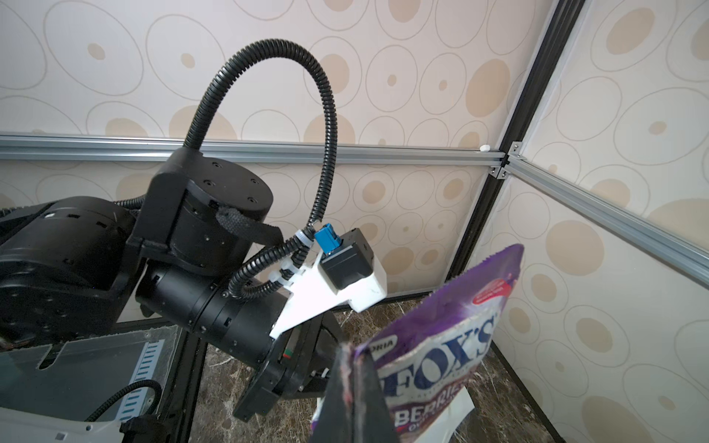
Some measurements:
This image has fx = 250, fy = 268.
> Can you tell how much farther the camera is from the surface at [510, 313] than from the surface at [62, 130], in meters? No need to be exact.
0.27m
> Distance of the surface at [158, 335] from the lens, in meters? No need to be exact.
0.59m
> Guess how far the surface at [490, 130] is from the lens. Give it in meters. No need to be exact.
0.59m
